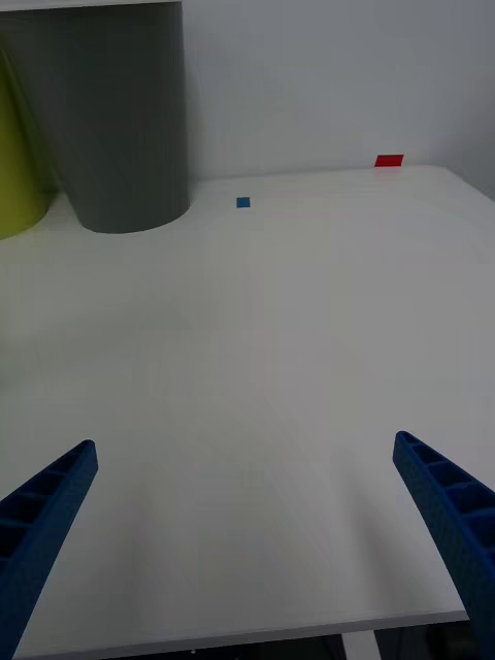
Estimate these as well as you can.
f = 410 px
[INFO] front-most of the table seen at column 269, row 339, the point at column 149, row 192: the table seen at column 269, row 339
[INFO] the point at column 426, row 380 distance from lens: 11.6 inches
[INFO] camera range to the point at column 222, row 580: 7.8 inches
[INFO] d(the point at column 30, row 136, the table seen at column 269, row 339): 18.1 inches
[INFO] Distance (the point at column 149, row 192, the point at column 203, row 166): 7.5 inches
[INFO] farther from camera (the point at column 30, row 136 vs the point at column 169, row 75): the point at column 30, row 136
